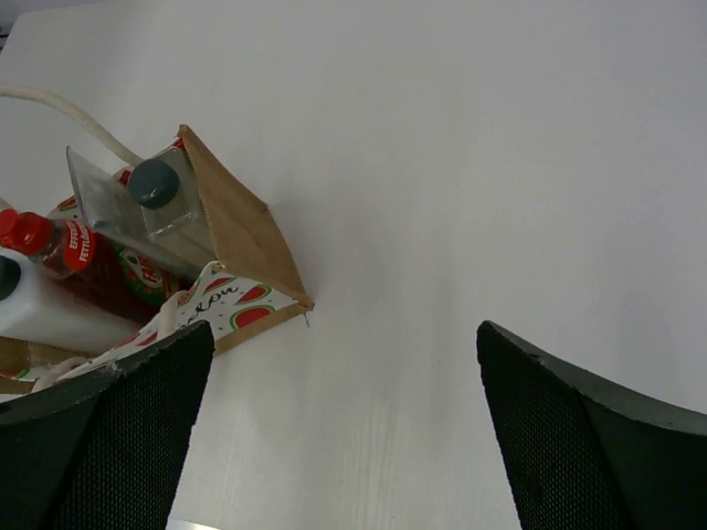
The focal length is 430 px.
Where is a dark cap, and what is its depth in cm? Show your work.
Location: (152, 184)
Edges: (137, 203), (168, 165)
Span in pixels = √((168 − 137)² + (203 − 165)²) = 49 px
Physical span ≈ 3.4 cm
Depth = focal length × physical span / span in pixels = 430 × 3.4 / 49 = 29.8 cm
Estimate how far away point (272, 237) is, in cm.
42.5
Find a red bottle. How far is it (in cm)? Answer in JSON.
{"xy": [102, 271], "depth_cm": 34.5}
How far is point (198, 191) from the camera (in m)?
0.319
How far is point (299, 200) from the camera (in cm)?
47.7
